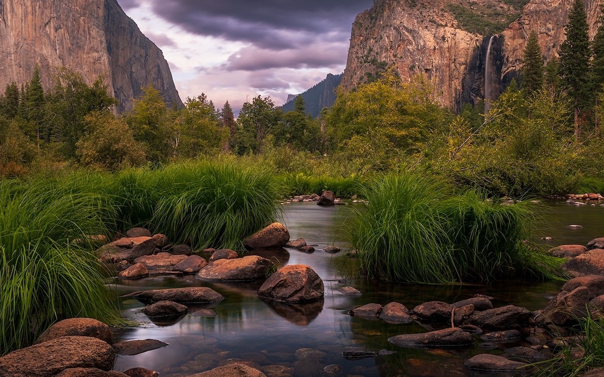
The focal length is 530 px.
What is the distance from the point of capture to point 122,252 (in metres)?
9.77

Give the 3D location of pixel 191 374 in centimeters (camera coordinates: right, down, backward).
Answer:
(-96, 161, -458)

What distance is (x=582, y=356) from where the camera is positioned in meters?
4.34

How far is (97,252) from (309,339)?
286cm

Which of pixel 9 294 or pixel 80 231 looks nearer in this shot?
pixel 9 294

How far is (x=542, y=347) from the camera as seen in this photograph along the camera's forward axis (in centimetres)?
536

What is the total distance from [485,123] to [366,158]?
416 centimetres

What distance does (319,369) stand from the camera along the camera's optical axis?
16.0ft

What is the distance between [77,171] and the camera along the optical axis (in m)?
12.4

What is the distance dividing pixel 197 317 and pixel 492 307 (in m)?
3.68

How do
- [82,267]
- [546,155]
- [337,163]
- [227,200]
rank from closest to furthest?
[82,267] < [227,200] < [546,155] < [337,163]

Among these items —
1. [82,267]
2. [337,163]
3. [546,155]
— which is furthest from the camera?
[337,163]

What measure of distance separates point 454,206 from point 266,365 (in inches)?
183

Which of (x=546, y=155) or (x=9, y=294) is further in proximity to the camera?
(x=546, y=155)

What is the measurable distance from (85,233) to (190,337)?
1739 millimetres

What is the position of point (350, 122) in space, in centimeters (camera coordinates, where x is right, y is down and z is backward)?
(483, -663, -5283)

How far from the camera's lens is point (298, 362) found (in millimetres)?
5060

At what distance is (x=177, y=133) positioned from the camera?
47.9m

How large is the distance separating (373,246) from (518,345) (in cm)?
321

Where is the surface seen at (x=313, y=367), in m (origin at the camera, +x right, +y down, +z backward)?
(0.10, 1.66, -4.93)

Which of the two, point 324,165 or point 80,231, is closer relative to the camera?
point 80,231

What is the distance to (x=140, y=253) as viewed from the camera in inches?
389

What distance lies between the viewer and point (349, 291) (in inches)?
309
